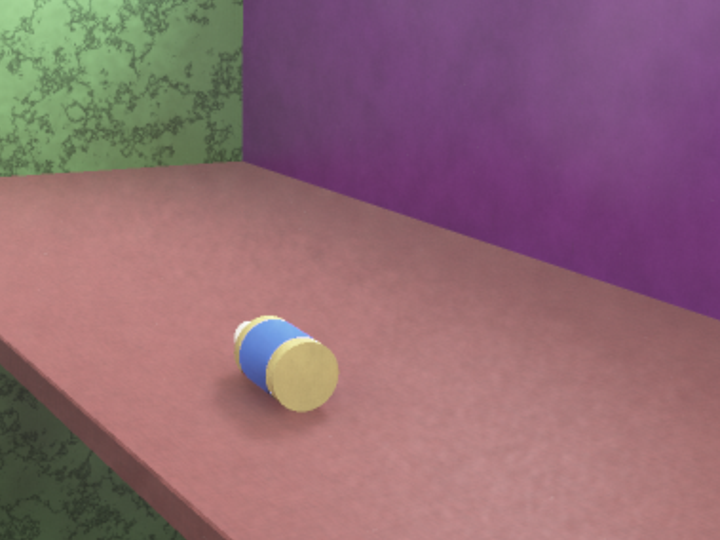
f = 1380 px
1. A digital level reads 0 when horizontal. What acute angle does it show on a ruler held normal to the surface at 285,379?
approximately 0 degrees
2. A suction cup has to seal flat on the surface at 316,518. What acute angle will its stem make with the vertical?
approximately 0 degrees
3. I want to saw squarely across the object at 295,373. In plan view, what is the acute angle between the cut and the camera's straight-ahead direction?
approximately 64 degrees
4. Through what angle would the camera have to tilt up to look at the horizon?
approximately 13 degrees
